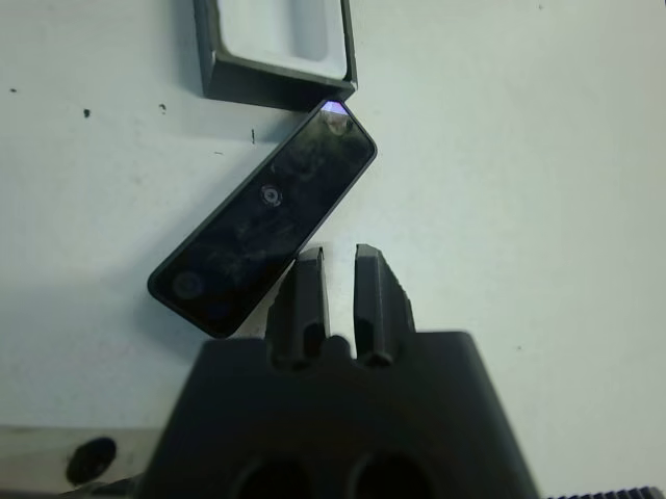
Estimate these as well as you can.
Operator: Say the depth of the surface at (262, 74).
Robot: 9.4cm
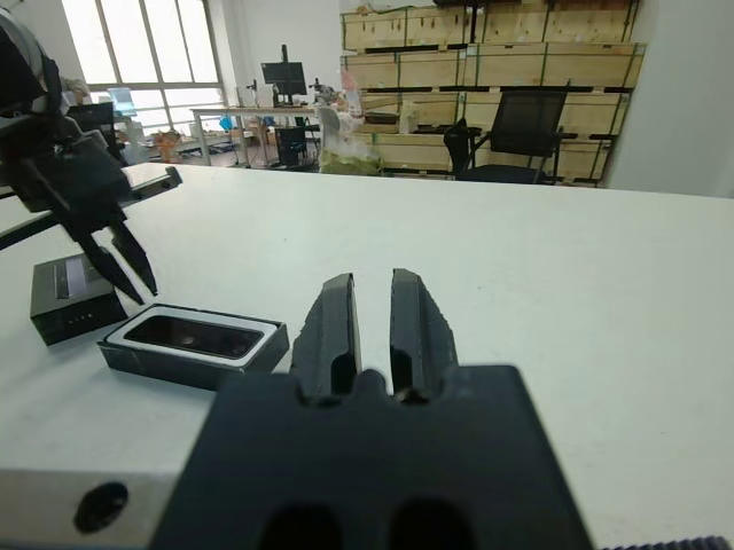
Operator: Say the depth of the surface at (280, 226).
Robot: 45.3cm
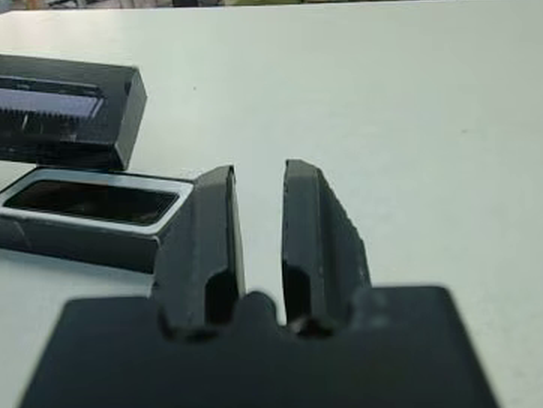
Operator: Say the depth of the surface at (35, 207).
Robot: 21.2cm
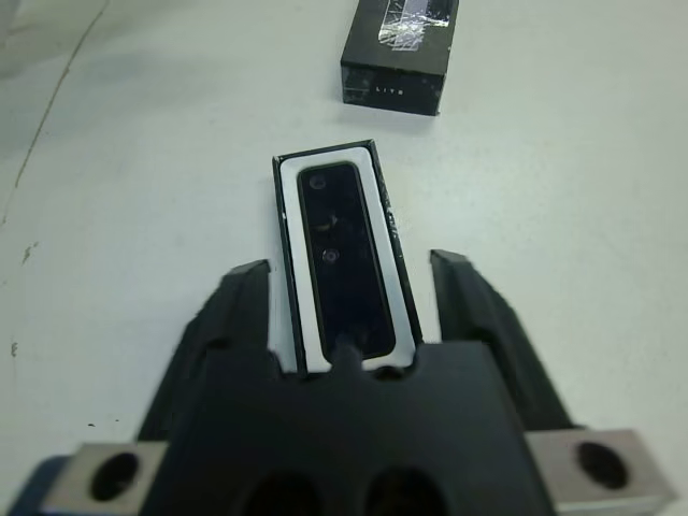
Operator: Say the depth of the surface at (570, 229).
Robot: 15.4cm
